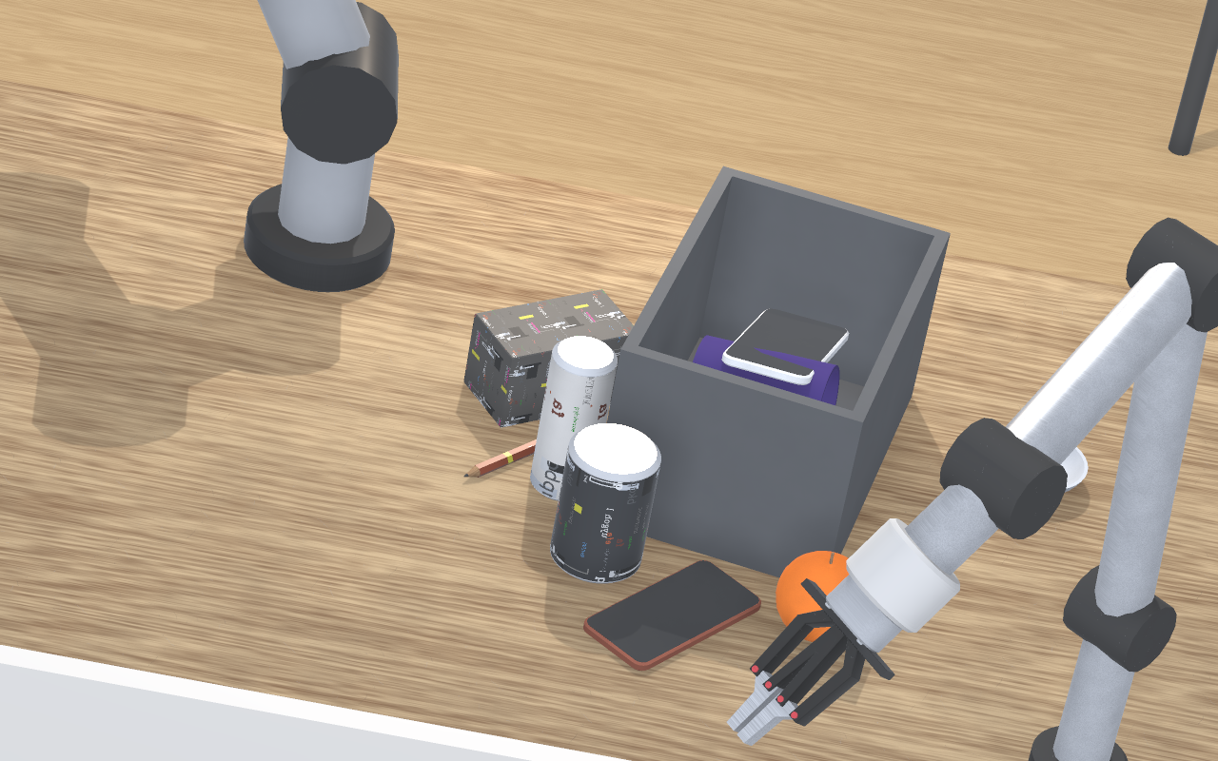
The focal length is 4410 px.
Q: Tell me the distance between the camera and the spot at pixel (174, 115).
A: Depth: 3.96 metres.
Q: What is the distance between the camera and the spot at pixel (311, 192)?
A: Roughly 3.74 metres from the viewpoint.
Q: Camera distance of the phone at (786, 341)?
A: That's 3.64 metres.
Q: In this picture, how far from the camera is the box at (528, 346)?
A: It's 3.63 metres away.
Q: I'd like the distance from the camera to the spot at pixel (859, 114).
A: Approximately 5.48 metres.
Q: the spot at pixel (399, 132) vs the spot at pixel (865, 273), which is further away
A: The spot at pixel (399, 132), I'd say.
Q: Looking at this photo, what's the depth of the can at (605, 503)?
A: 3.45 metres.
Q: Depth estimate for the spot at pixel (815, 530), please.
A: Approximately 3.51 metres.
